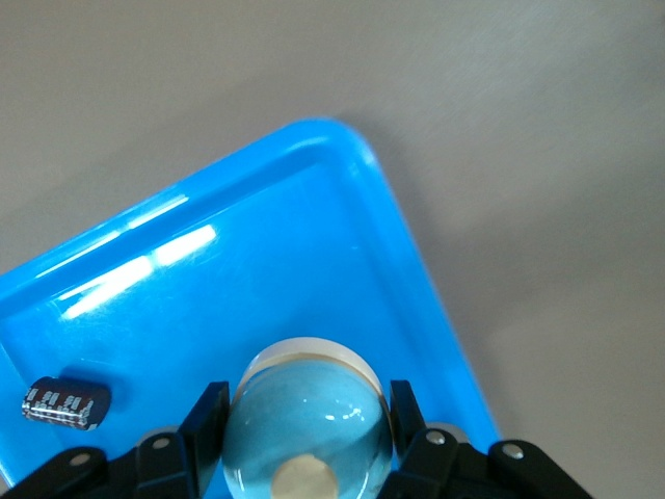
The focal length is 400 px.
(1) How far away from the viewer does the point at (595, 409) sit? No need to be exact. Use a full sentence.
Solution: In this image, the depth of the point at (595, 409) is roughly 26 cm.
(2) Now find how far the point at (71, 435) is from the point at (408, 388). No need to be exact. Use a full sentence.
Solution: The segment joining the point at (408, 388) and the point at (71, 435) has a length of 29 cm.
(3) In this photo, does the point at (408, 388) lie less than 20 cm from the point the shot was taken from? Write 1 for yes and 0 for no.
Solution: 1
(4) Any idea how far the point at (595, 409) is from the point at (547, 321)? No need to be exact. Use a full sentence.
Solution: The 3D distance between the point at (595, 409) and the point at (547, 321) comes to 7 cm.
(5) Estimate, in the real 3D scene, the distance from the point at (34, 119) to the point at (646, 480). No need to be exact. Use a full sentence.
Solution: The straight-line distance between the point at (34, 119) and the point at (646, 480) is 48 cm.
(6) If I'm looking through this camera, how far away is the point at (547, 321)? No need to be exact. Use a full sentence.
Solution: The distance from the camera to the point at (547, 321) is 26 cm.
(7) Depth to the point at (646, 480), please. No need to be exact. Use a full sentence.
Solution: The distance from the camera to the point at (646, 480) is 27 cm.
